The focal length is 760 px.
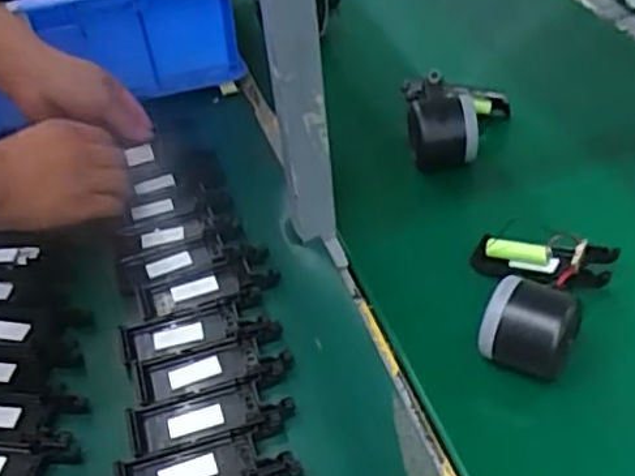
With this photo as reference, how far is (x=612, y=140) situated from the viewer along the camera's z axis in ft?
2.38

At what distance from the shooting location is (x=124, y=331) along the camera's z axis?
548 mm

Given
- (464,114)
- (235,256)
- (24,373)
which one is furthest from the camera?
(464,114)

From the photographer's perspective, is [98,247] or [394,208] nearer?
[98,247]

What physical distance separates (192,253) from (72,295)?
97 millimetres

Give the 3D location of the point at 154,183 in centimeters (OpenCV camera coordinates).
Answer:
(-14.5, -4.6, 69.5)

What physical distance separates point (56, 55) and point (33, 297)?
0.707ft

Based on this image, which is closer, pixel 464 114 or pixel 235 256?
pixel 235 256

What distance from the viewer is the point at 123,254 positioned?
623 millimetres

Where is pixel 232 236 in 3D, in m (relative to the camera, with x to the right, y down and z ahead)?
(-0.068, 0.001, 0.620)

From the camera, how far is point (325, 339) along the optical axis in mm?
537

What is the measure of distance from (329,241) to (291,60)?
0.506 feet

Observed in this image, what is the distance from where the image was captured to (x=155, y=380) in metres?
0.51

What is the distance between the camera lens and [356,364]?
51.4 cm

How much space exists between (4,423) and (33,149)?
0.19 meters

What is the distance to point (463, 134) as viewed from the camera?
0.69 meters

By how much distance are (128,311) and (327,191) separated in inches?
6.95

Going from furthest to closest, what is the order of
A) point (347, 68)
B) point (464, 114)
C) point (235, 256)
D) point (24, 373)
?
point (347, 68), point (464, 114), point (235, 256), point (24, 373)

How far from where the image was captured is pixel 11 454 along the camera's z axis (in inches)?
18.49

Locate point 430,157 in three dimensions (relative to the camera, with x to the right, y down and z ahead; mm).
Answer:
(104, -71, 711)

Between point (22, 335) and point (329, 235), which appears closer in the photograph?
point (22, 335)

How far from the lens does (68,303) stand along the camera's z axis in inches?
22.70

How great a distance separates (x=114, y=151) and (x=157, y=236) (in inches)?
2.96
